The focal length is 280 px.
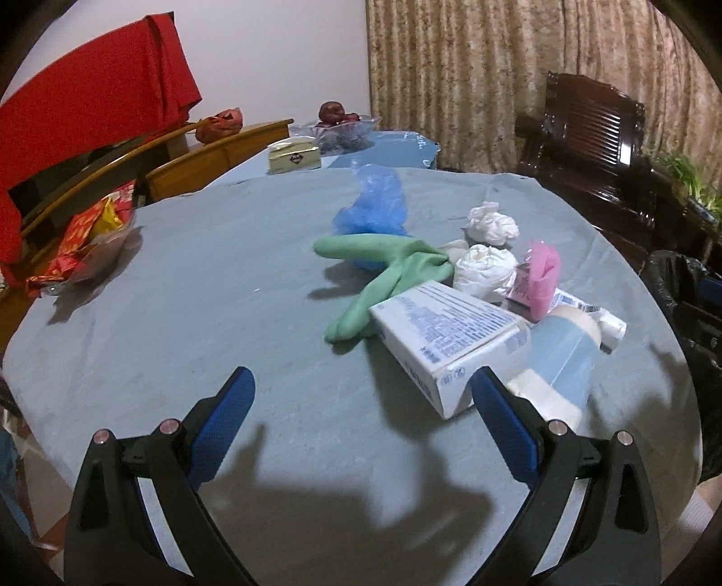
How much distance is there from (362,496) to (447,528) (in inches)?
2.04

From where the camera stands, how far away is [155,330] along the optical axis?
23.3 centimetres

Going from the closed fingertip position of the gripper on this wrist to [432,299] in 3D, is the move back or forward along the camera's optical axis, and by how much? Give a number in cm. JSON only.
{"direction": "forward", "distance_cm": 4.0}

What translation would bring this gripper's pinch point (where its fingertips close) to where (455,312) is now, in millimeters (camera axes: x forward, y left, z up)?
(18, -51, 26)

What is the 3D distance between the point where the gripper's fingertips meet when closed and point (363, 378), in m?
0.061

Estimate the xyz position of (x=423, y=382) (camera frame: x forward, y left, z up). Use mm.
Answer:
(124, -28, -40)

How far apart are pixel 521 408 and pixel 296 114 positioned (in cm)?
214.2

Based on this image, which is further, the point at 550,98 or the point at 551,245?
the point at 550,98

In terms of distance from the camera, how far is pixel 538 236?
303 mm

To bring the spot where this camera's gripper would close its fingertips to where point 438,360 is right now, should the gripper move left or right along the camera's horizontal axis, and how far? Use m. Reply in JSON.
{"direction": "right", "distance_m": 0.033}

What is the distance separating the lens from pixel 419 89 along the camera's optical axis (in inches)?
70.11

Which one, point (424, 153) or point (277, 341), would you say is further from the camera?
point (424, 153)

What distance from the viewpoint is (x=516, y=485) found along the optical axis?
0.379ft

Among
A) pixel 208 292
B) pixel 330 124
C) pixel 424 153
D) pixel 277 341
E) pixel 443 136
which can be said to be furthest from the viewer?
pixel 443 136

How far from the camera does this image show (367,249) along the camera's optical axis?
218mm

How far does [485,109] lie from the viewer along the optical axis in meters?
1.604

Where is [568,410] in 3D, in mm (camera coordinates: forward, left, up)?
(124, -125, -70)

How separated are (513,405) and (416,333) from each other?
0.071m

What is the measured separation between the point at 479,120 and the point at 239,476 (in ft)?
7.707

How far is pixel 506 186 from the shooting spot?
1.382ft

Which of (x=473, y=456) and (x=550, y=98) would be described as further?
(x=550, y=98)

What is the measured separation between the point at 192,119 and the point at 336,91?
1217 mm

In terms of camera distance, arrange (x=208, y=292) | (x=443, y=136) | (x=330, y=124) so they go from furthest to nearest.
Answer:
(x=443, y=136), (x=330, y=124), (x=208, y=292)

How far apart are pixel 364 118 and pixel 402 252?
0.732 meters

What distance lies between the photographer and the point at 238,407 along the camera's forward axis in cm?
9.2

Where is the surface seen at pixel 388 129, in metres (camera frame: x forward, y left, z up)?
(2.205, -0.230, 1.525)

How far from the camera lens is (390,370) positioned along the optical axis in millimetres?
190
